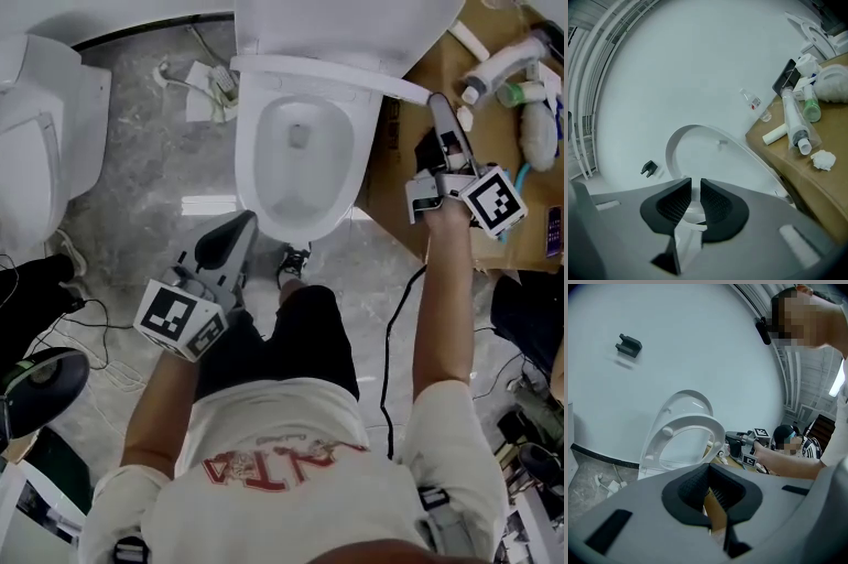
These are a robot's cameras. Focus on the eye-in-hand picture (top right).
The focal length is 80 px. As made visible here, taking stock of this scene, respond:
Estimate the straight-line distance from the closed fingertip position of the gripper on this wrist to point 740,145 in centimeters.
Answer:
19.4

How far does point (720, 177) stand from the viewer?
340 mm

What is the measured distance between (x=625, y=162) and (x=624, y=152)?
177mm

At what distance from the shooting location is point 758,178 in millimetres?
285

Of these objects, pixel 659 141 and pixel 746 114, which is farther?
pixel 659 141

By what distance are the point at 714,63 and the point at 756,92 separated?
331mm

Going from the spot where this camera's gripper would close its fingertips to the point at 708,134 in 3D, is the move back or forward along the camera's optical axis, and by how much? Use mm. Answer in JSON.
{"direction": "forward", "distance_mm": 208}

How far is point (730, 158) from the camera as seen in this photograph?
0.31 meters

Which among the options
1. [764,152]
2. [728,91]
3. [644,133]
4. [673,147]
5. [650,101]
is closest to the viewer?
[764,152]

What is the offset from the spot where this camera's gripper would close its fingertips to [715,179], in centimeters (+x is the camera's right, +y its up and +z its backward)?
(5.7, -12.6, -24.5)

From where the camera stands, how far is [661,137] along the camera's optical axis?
2.059 ft

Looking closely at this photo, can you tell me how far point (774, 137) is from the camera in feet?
0.89

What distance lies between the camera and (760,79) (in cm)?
41.3

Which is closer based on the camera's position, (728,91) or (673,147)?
(673,147)

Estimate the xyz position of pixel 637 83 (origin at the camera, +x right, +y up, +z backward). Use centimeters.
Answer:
(-65.9, 55.1, -52.7)

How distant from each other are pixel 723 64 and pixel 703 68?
13.3 centimetres

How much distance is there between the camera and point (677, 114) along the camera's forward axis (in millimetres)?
559

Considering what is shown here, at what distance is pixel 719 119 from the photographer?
528mm

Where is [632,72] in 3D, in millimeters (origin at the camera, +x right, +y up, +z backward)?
(-764, 711, -501)

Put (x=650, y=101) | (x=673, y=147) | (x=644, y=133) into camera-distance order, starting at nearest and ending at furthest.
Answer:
1. (x=673, y=147)
2. (x=650, y=101)
3. (x=644, y=133)

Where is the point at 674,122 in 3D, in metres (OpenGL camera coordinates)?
(-0.246, 0.134, -0.577)

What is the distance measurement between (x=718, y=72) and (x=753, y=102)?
30.1cm

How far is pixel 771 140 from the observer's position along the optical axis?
0.28m

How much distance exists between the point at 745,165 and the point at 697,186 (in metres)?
0.26

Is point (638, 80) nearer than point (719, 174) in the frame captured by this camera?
No

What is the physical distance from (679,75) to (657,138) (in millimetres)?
532

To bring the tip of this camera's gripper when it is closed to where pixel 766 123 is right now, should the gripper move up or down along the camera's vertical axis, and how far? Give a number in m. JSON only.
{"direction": "up", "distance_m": 0.141}
